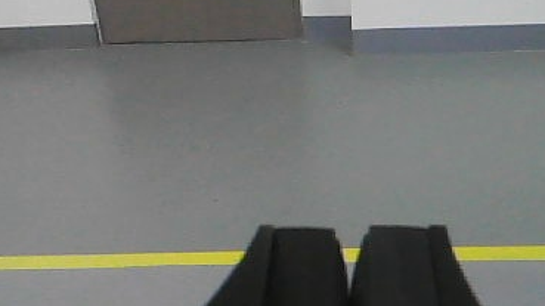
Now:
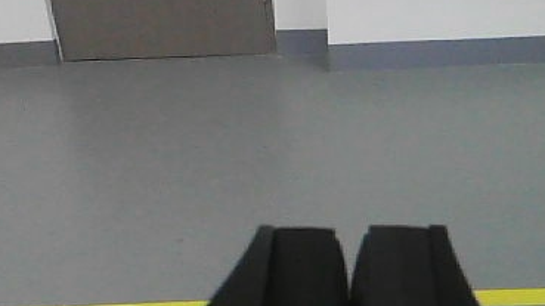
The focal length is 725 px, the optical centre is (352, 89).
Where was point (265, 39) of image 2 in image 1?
[292, 24]
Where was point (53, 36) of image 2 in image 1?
[94, 20]
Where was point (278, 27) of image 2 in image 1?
[305, 13]
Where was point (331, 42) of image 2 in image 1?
[355, 27]
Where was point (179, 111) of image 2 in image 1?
[211, 90]
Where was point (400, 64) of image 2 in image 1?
[421, 49]
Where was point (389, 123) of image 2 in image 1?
[409, 102]
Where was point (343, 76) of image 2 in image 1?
[366, 60]
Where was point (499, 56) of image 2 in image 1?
[516, 43]
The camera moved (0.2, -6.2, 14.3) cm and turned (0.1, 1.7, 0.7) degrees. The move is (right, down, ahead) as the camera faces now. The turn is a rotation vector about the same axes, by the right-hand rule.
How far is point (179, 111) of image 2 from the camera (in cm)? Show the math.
Same point in image 1: (211, 90)
Lens distortion: small
With the camera's turn undone = (211, 90) rotated by (-0.1, -1.7, -0.7) degrees = (189, 93)
Shift in y = 93 - 111 = -18 px
Pixels from centre = 93 - 89 = 4 px
Depth = (focal length · move down - pixels from centre · move ahead) / shift = (725 · (-6.2) - 4 · 14.3) / (-18) = (-4495 - 57.2) / (-18) = -4552.2 / (-18) = 252.9 cm
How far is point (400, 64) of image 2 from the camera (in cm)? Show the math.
Same point in image 1: (421, 49)
Lens distortion: small
With the camera's turn undone = (421, 49) rotated by (-0.1, -1.7, -0.7) degrees = (399, 50)
Shift in y = 50 - 64 = -14 px
Pixels from centre = 50 - 89 = -39 px
Depth = (focal length · move down - pixels from centre · move ahead) / shift = (725 · (-6.2) - (-39) · 14.3) / (-14) = (-4495 - (-557.7)) / (-14) = -3937.3 / (-14) = 281.2 cm
